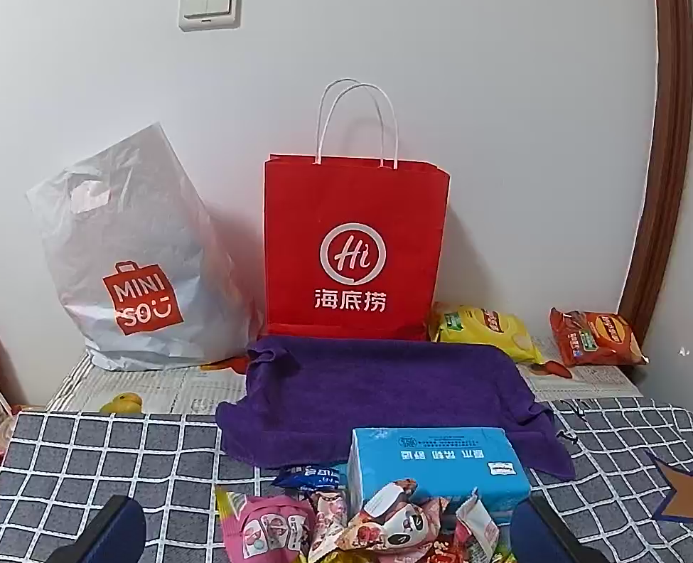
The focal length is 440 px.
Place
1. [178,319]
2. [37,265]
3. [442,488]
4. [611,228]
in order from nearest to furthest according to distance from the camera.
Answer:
[442,488]
[178,319]
[37,265]
[611,228]

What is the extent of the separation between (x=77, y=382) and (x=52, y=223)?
0.220 metres

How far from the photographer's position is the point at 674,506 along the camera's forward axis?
0.352 m

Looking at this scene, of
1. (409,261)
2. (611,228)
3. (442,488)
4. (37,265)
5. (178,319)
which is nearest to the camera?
(442,488)

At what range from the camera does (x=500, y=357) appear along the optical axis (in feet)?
1.937

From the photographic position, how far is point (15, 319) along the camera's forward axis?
0.653 meters

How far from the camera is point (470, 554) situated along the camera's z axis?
0.275 m

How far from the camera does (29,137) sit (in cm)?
55.6

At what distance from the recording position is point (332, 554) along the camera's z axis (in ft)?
0.851

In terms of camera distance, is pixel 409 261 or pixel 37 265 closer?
pixel 409 261

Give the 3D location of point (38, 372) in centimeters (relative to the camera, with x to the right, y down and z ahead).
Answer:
(-60.8, 14.8, 69.4)

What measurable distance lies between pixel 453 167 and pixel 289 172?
27.8 cm

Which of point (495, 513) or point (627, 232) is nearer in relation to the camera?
point (495, 513)

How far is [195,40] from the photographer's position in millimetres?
553

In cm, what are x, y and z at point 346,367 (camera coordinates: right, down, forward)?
(0.0, 11.5, 57.9)

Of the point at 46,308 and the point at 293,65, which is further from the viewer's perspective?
the point at 46,308

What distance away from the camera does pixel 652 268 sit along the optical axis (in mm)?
706

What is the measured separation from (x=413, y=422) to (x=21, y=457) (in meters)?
0.455

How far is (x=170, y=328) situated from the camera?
52.7cm

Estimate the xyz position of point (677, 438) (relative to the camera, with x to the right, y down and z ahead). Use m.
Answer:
(0.495, 0.198, 0.478)

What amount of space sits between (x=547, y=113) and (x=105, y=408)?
0.787m

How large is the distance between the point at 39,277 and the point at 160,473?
0.491 meters

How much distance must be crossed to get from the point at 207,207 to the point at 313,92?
0.232 meters
